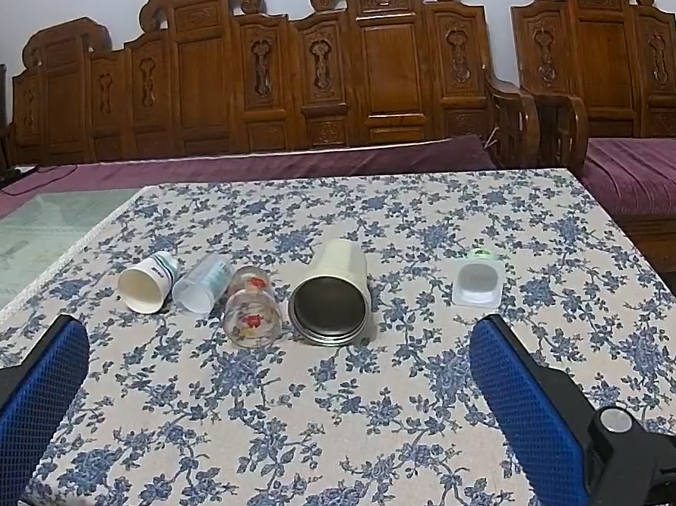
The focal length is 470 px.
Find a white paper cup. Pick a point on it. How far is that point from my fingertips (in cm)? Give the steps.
Where the fingertips would meet: pixel (284, 319), depth: about 12.9 cm
White paper cup: pixel (145, 283), depth: about 60.7 cm
Ahead = object depth - fingertip depth = 60.7 - 12.9 = 47.8 cm
Right of the fingertips: about -18.3 cm
Down from the fingertips: about 8.9 cm
Straight-line distance = sqrt(ahead^2 + right^2 + down^2) = sqrt(47.8^2 + (-18.3)^2 + 8.9^2) = 52.0 cm
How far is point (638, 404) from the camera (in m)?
0.319
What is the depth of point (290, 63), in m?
1.652
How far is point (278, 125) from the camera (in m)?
1.682
